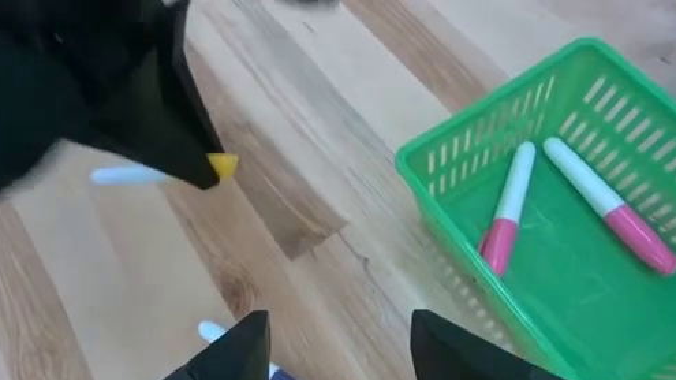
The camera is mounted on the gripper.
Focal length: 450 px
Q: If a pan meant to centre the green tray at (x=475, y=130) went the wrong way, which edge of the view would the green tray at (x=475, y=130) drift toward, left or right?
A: right
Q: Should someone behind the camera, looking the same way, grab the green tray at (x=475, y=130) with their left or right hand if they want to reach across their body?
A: left
